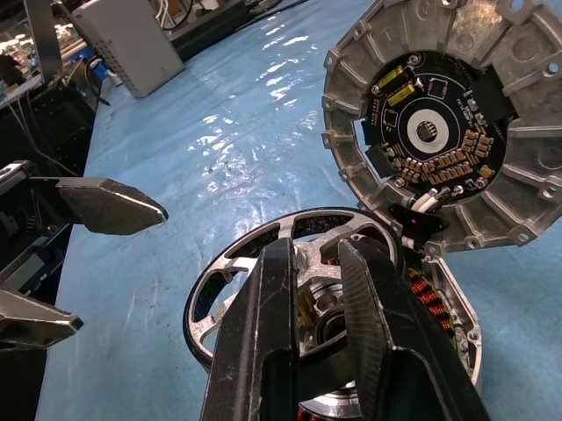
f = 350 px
Query: How far do you reckon the spot at (x=549, y=89) is from the spot at (x=498, y=317)?
a) 5.9cm
b) 9.6cm
Result: b
Query: Tell me the distance from the viewpoint to the spot at (x=113, y=247).
a) 32.4cm
b) 52.2cm
Result: a
Query: Give the range difference of the spot at (x=498, y=317) relative to the spot at (x=549, y=89).
a) 1.2cm
b) 2.7cm
c) 5.8cm
Result: c
Query: distance from camera to the spot at (x=110, y=46)?
a) 107.8cm
b) 36.3cm
c) 62.6cm
Result: c
Query: depth from camera for the spot at (x=544, y=49)
a) 7.9cm
b) 4.4cm
c) 14.1cm
Result: a
Query: At what distance from the camera does the spot at (x=151, y=220) appear?
a) 22.7cm
b) 14.3cm
c) 36.2cm
Result: b
Query: Distance of the spot at (x=132, y=248) from the lens?
a) 130.1cm
b) 80.5cm
c) 30.8cm
d) 49.8cm
Result: c
Query: how far between the spot at (x=113, y=247) and the spot at (x=151, y=220)
a) 20.8cm
b) 74.1cm
c) 31.8cm
d) 48.6cm
Result: a
